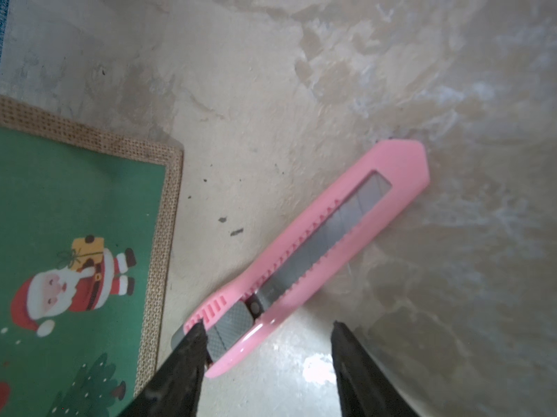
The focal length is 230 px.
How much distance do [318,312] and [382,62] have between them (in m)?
0.107

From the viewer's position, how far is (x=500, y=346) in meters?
0.084

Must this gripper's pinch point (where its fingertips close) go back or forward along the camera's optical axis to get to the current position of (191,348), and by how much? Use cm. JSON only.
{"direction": "back", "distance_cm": 1.8}

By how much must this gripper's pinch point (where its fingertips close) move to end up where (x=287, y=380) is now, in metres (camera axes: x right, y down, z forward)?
(0.008, 0.028, 0.019)

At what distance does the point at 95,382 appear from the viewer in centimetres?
14.8

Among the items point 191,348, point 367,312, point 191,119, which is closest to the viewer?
point 191,348

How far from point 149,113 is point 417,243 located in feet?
0.618

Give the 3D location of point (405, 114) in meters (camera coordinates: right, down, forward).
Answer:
(0.052, -0.036, 0.098)

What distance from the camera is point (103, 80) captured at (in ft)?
0.670

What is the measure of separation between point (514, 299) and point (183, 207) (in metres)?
0.161

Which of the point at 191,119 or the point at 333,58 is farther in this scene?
the point at 191,119

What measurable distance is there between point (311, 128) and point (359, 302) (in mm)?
78

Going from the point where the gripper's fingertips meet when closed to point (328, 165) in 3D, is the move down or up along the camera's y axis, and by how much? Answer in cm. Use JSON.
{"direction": "up", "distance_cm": 6.9}

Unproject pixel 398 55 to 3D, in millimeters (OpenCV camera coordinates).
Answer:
(50, -60, 99)

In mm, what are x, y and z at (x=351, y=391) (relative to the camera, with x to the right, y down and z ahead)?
(25, 59, 82)

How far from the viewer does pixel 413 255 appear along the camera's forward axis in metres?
0.095

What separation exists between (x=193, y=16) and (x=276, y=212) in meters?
0.139

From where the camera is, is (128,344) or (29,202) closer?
(29,202)

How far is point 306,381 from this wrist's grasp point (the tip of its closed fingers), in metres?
0.034

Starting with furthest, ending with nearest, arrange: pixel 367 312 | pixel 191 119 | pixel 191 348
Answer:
pixel 191 119
pixel 367 312
pixel 191 348

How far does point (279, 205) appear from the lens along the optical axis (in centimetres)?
12.1

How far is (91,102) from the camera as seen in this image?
0.700ft

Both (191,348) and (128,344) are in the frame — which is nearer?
(191,348)

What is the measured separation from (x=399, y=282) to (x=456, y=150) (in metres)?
0.052

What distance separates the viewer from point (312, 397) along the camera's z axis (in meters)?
0.109

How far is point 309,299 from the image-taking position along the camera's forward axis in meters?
0.112

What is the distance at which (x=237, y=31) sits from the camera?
13.7 centimetres
